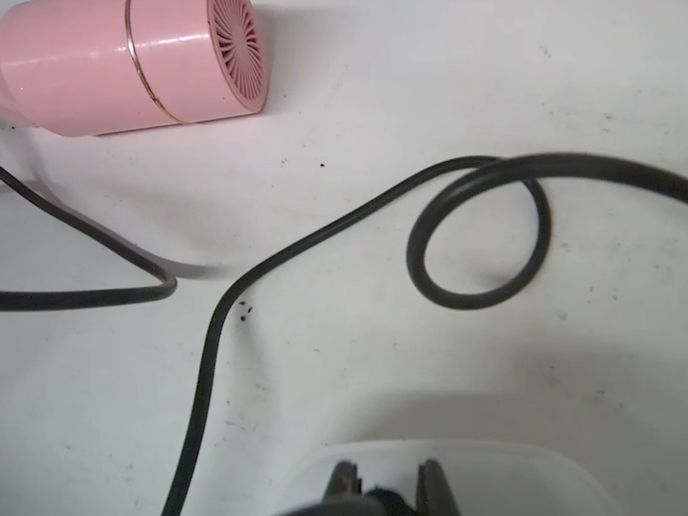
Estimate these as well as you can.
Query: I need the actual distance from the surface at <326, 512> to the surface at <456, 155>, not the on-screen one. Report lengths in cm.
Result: 16.5 cm
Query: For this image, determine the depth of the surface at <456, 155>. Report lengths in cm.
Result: 20.3 cm
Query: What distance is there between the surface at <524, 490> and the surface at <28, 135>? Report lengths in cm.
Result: 32.4 cm
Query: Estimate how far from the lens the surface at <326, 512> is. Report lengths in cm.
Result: 7.3 cm
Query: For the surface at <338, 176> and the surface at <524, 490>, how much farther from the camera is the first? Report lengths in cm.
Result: 7.8 cm
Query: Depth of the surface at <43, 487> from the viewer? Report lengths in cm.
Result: 17.6 cm
